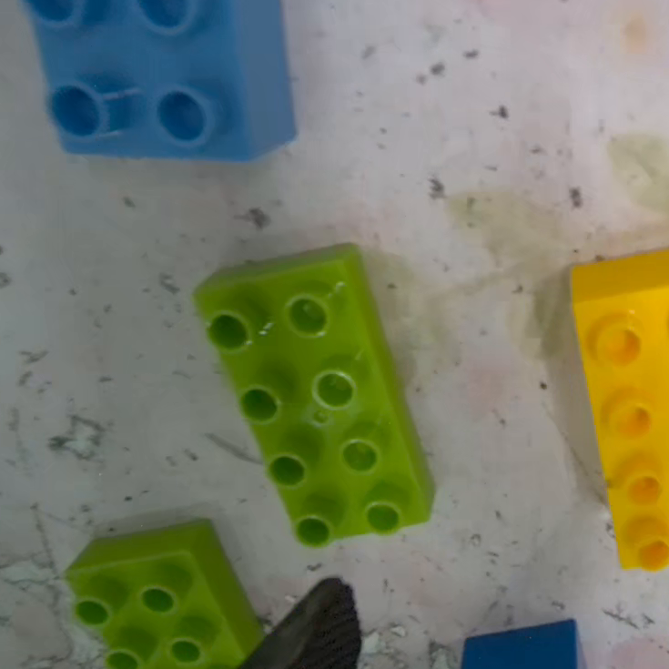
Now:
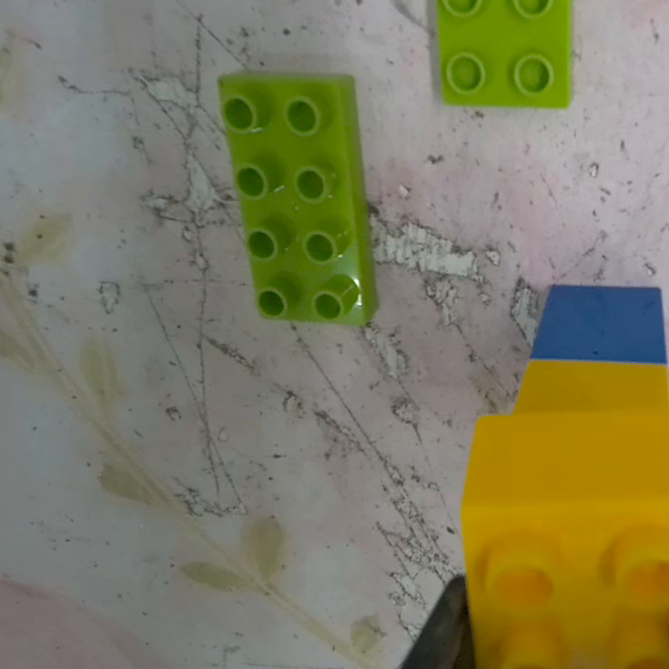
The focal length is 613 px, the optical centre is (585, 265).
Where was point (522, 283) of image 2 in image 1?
[435, 645]
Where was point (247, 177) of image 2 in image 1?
[119, 658]
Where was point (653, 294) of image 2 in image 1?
[568, 625]
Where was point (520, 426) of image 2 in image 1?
out of view
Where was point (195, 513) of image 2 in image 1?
out of view
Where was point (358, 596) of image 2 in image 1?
out of view
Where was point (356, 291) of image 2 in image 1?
out of view
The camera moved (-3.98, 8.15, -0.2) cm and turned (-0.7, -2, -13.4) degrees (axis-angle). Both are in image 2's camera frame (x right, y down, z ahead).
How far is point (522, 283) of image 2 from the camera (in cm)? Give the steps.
In image 1: (435, 645)
Lens distortion: small, but non-square pixels can throw off triangulation
Estimated depth ~ 17.7 cm
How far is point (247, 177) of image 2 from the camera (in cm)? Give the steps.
In image 1: (119, 658)
Lens distortion: small, but non-square pixels can throw off triangulation
Estimated depth ~ 15.9 cm
